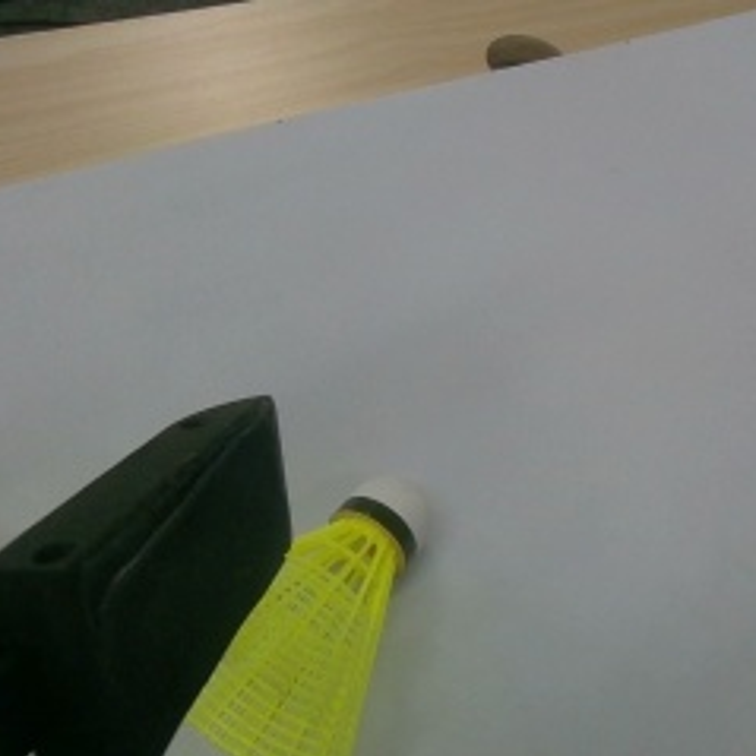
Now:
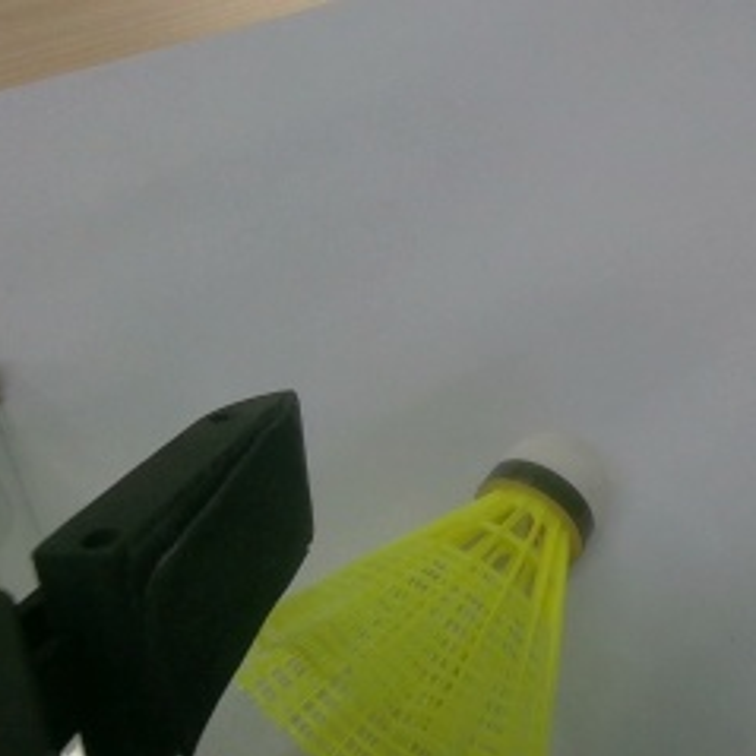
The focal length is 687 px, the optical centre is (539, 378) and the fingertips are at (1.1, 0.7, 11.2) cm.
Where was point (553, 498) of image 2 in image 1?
[385, 527]
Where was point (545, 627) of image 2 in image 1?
[371, 628]
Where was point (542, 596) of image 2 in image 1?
[369, 596]
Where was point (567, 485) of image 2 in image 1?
[397, 516]
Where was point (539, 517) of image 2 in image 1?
[371, 539]
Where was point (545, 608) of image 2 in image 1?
[371, 606]
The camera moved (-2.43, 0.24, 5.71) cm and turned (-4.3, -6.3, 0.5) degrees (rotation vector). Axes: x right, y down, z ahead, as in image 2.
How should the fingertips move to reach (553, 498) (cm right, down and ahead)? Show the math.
Match in image 1: (385, 527)
Lens distortion: small
Without the rotation = (385, 527) rotated by (4.3, 6.3, -0.5) degrees = (465, 473)
Disparity in x = 465 - 553 = -88 px
Pixels from centre = 465 - 539 = -74 px
Depth = (focal length * move right - pixels from centre * move ahead) / disparity = (687 * (-2.43) - (-74) * 5.71) / (-88) = (-1669.41 - (-422.54)) / (-88) = -1246.87 / (-88) = 14.2 cm
Right of the camera = (x - centre x) * depth / focal length = (553 - 539) * 14.2 / 687 = 0.3 cm
Down from the camera = (y - centre y) * depth / focal length = (498 - 378) * 14.2 / 687 = 2.5 cm
From the fingertips = (right, down, depth) - fingertips = (0.3, 2.5, 14.2) - (1.1, 0.7, 11.2) = (-0.8, 1.8, 3.0) cm
Would the fingertips close on that exact spot? no
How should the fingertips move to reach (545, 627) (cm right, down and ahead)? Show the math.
Match in image 1: (371, 628)
Lens distortion: small
Without the rotation = (371, 628) rotated by (4.3, 6.3, -0.5) degrees = (454, 568)
Disparity in x = 454 - 545 = -91 px
Pixels from centre = 454 - 539 = -85 px
Depth = (focal length * move right - pixels from centre * move ahead) / disparity = (687 * (-2.43) - (-85) * 5.71) / (-91) = (-1669.41 - (-485.35)) / (-91) = -1184.06 / (-91) = 13.0 cm
Right of the camera = (x - centre x) * depth / focal length = (545 - 539) * 13.0 / 687 = 0.1 cm
Down from the camera = (y - centre y) * depth / focal length = (627 - 378) * 13.0 / 687 = 4.7 cm
From the fingertips = (right, down, depth) - fingertips = (0.1, 4.7, 13.0) - (1.1, 0.7, 11.2) = (-1.0, 4.0, 1.8) cm
Would the fingertips close on that exact spot? no
